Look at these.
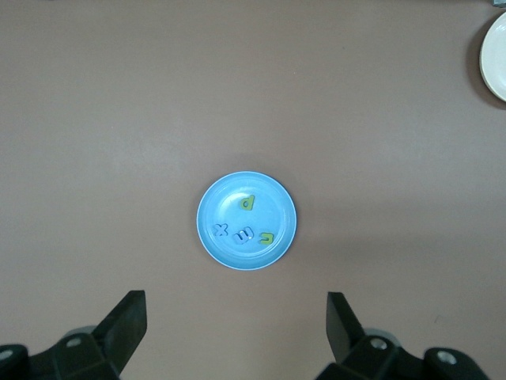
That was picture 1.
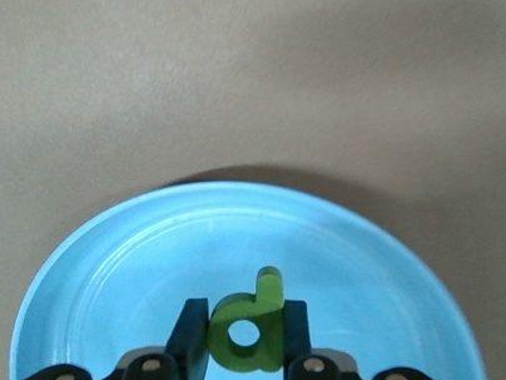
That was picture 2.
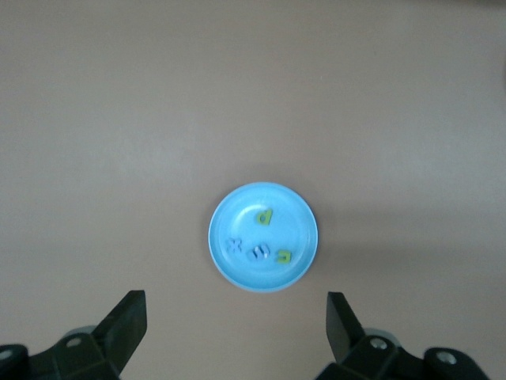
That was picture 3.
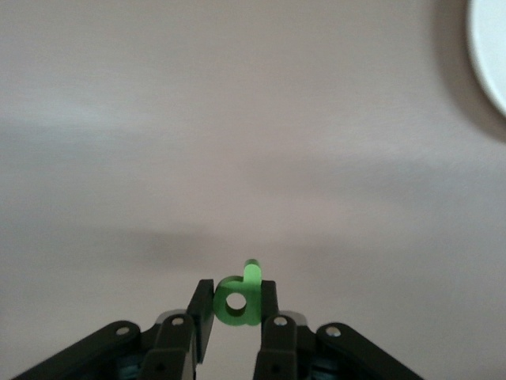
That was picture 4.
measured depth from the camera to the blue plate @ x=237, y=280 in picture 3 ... 0.567 m.
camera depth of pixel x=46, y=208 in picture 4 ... 0.238 m.
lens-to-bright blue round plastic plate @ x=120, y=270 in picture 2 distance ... 0.220 m.
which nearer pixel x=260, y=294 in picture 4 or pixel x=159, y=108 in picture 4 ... Pixel x=260, y=294 in picture 4.
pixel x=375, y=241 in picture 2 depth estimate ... 0.180 m.
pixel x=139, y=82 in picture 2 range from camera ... 0.200 m.
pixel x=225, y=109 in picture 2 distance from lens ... 0.198 m.
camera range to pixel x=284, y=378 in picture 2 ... 0.129 m.
